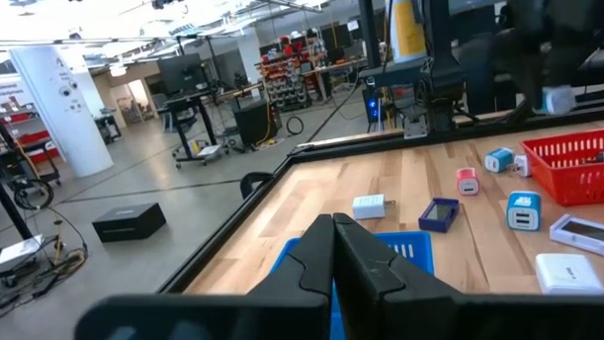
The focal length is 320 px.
Say the depth of pixel (x=333, y=50). Answer: 15.9 feet.
Say the depth of pixel (x=132, y=230). Answer: 8.8 feet.
Say the depth of pixel (x=248, y=178). Answer: 2.3 feet.
Say the depth of pixel (x=8, y=262). Answer: 8.7 feet.
Say the depth of pixel (x=484, y=265). Answer: 1.1 feet.
